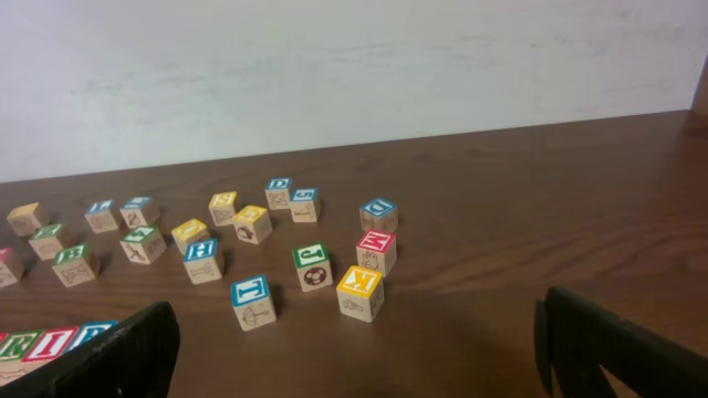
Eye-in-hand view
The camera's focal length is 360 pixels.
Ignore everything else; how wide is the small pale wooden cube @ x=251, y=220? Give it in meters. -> about 0.042 meters
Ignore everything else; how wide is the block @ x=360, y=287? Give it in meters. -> about 0.041 meters
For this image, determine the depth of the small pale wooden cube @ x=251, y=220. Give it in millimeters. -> about 395 millimeters
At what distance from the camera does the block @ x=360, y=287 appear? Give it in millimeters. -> about 293 millimeters
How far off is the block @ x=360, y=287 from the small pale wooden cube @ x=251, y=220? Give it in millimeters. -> about 162 millimeters
